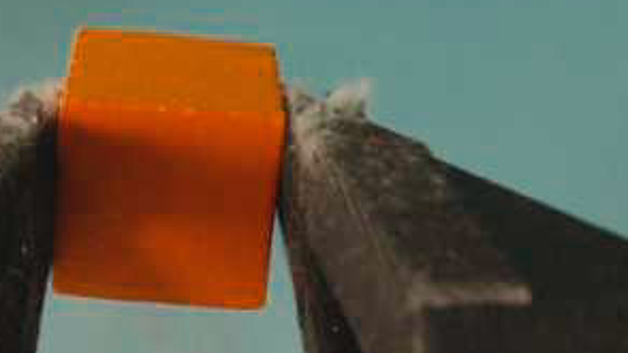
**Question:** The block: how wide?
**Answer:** 2.3 cm

